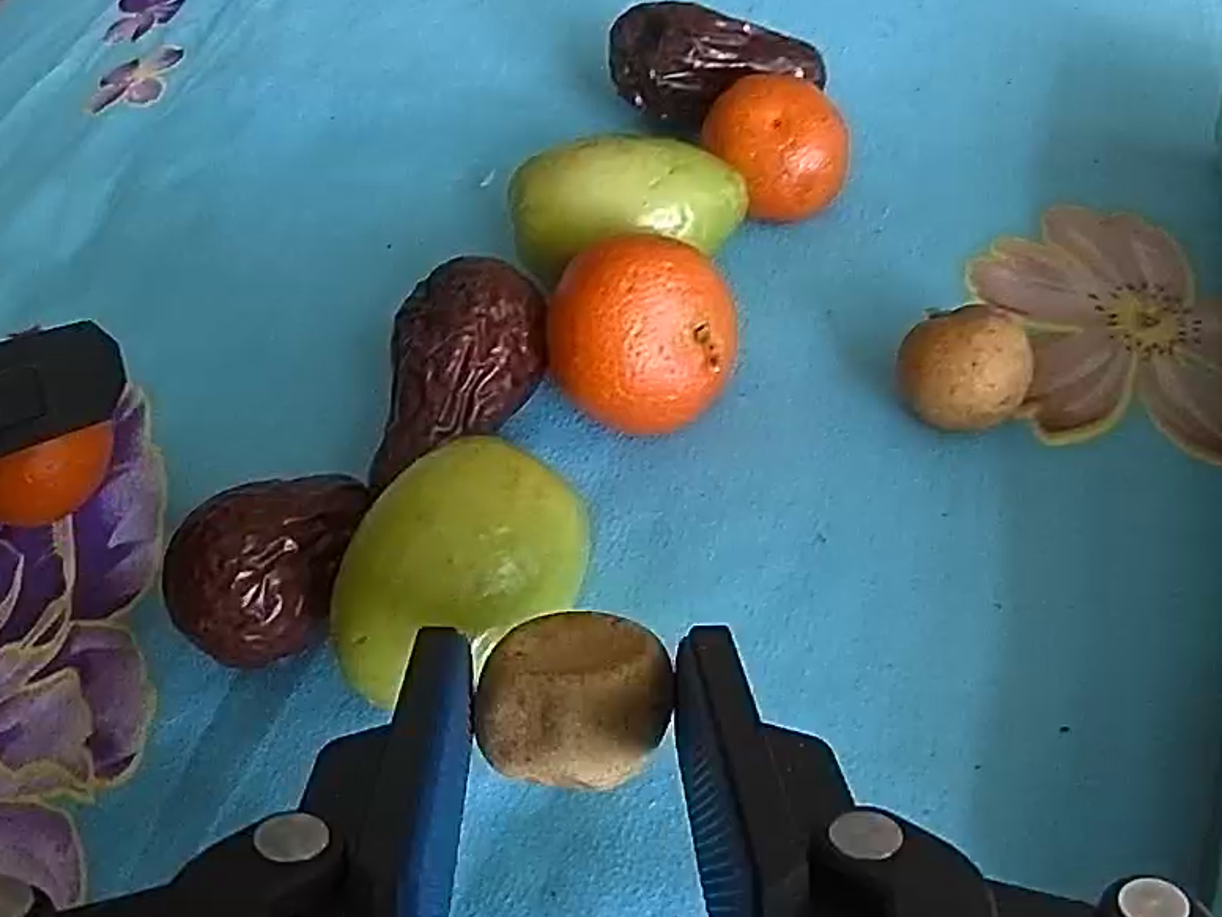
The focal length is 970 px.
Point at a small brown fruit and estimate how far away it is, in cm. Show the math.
Position in the image: (575, 700)
Endpoints: (559, 788), (586, 612)
Size in pixels = sqrt((586 - 559)^2 + (788 - 612)^2) = 178 px
Real size ≈ 2.3 cm
Distance from the camera = focal length * real size / size in pixels = 970 * 2.3 / 178 = 12.5 cm
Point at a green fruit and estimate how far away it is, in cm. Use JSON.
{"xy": [465, 555], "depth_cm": 15.3}
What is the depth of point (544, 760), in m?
0.11
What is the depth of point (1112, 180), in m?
0.21
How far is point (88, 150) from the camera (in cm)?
31.8
